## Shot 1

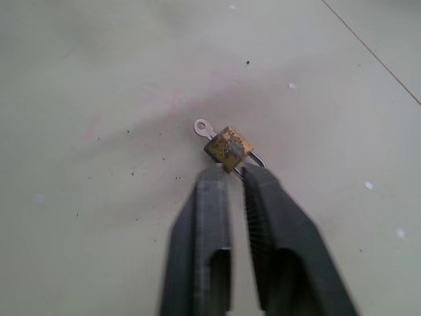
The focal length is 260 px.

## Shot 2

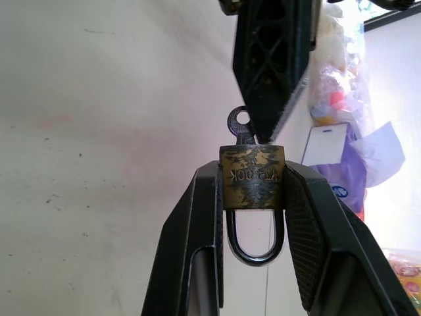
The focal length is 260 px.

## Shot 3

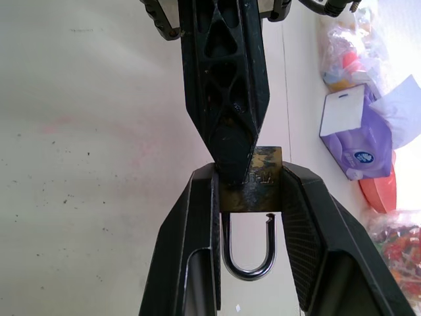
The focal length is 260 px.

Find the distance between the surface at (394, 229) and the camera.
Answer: It's 38.3 cm away.
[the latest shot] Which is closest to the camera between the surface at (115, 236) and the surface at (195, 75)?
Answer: The surface at (195, 75) is closer.
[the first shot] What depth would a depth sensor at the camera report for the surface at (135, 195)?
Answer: About 14.9 cm.
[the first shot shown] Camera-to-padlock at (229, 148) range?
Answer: Its depth is about 16.4 cm.
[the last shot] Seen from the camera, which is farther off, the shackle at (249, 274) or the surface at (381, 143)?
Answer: The surface at (381, 143) is deeper.
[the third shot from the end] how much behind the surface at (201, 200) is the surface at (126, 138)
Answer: 8.8 cm farther.
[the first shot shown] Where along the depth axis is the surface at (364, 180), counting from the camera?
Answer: Roughly 18.0 cm.
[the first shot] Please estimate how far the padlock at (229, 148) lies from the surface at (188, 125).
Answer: Best guess: 3.3 cm.
